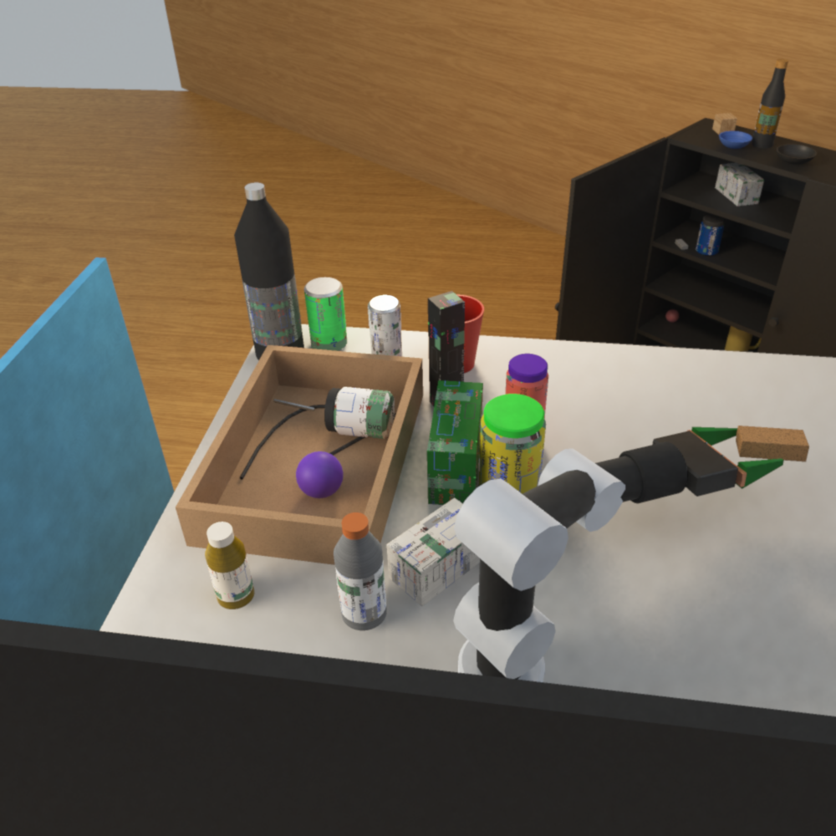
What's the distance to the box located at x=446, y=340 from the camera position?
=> I'd say 4.1 ft.
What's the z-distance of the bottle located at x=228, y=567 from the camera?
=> The depth is 3.2 ft.
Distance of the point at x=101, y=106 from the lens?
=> Looks like 17.5 ft.
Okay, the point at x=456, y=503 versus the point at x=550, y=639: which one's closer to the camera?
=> The point at x=550, y=639 is closer.
